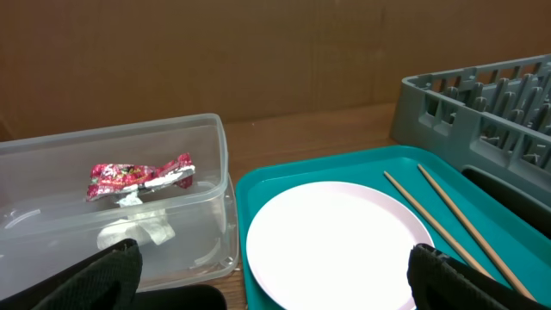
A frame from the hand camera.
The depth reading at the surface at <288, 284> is 26cm.
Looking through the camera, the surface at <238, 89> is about 59cm away.
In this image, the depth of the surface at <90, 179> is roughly 39cm.
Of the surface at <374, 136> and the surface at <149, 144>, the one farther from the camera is the surface at <374, 136>.
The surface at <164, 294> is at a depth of 23cm.
